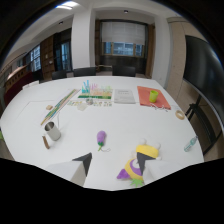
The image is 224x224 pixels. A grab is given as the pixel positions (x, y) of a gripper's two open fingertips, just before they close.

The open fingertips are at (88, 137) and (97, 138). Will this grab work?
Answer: No

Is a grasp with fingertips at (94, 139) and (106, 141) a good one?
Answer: Yes

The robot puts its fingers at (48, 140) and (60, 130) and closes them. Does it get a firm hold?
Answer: No

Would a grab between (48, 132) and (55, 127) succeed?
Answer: No

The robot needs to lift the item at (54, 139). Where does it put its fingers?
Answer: [[45, 134], [57, 125]]

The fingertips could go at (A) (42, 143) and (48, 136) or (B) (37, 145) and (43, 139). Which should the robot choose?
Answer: A

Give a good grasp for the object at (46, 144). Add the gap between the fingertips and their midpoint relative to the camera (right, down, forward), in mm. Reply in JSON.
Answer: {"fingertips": [[41, 143], [50, 137]], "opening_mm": 67, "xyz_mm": [-337, 142, 331]}

